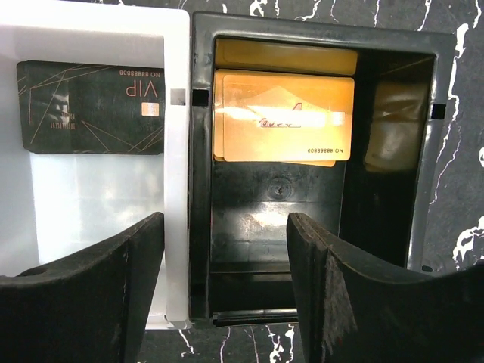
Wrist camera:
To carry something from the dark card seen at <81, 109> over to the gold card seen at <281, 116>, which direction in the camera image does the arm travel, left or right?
Right.
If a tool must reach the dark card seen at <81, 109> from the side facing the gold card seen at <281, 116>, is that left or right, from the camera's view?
Right.
